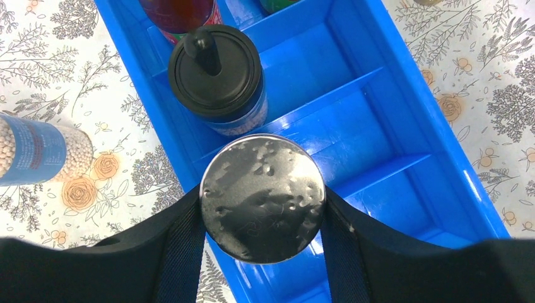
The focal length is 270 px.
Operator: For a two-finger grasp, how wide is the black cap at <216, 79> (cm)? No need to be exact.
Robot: 6
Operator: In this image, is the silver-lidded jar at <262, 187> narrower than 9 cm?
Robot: Yes.
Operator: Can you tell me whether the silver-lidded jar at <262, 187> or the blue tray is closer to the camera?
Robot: silver-lidded jar
